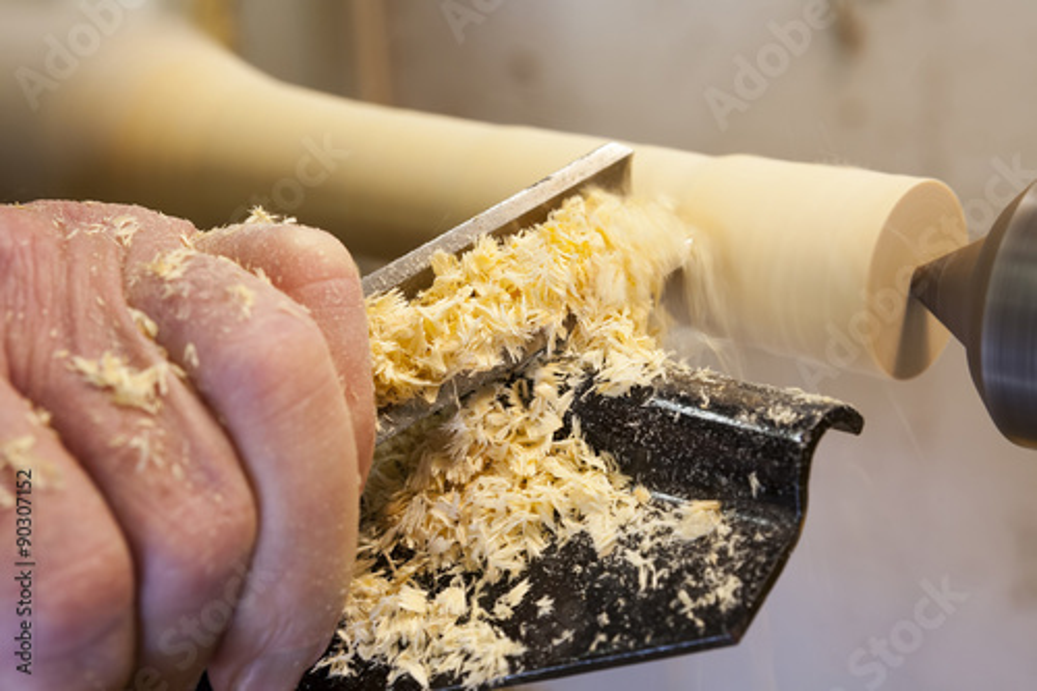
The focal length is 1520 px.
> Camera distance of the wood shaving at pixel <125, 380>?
Close to 24.0 cm.
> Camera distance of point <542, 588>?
Close to 27.7 cm.
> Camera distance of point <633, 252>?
Close to 33.4 cm.
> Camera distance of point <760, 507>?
Close to 27.2 cm.
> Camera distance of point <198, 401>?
Close to 24.6 cm.
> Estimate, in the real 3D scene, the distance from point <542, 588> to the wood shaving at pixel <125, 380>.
roughly 8.5 cm
